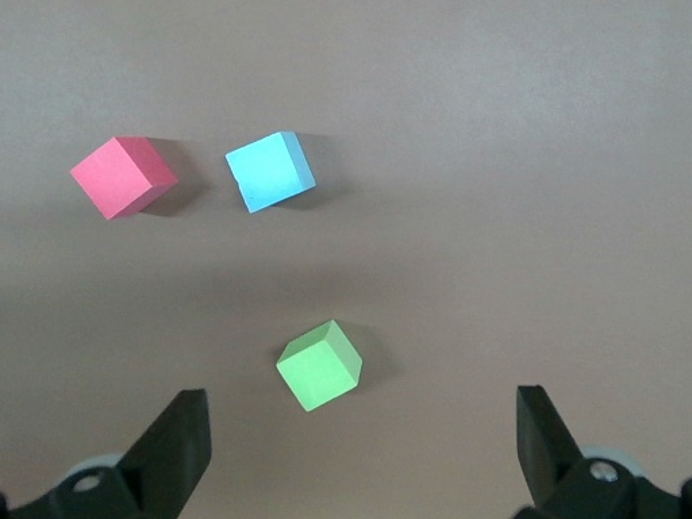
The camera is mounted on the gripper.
Question: If the photo were cut along a vertical line running between the light blue block at (269, 169) and the red block at (122, 176), which piece would hold the light blue block at (269, 169), the right or left one?
Answer: Right

Question: Suppose the red block at (122, 176) stays put and the gripper edges left from the camera's view. Does the gap between them shrink?
Answer: Yes

Question: If a horizontal line swept down the image from its top edge, which would it touch first, the light blue block at (269, 169) or the green block at (320, 365)?
Answer: The light blue block

Question: Were the light blue block at (269, 169) moved across to the gripper's other side, would it appear right of the gripper in the image?
Answer: Yes

Question: If the camera were rotated 180 degrees about its viewing axis, would the green block at (320, 365) appear to the right of the gripper?
Answer: Yes

